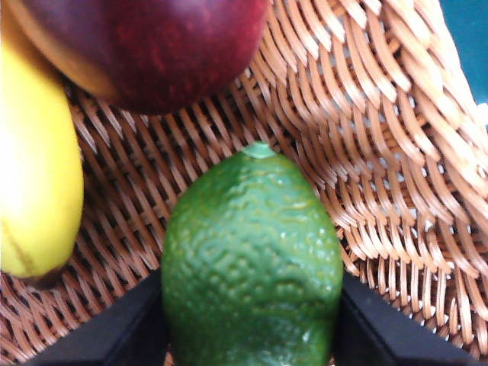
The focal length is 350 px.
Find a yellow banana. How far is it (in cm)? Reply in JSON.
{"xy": [34, 168], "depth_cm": 9.6}
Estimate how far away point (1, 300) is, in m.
0.140
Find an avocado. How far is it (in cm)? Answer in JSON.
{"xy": [252, 260], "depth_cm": 7.7}
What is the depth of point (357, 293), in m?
0.093
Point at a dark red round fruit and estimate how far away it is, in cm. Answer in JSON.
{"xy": [146, 46], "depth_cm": 7.7}
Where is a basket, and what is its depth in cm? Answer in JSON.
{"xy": [396, 152], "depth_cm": 10.4}
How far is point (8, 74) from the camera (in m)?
0.090
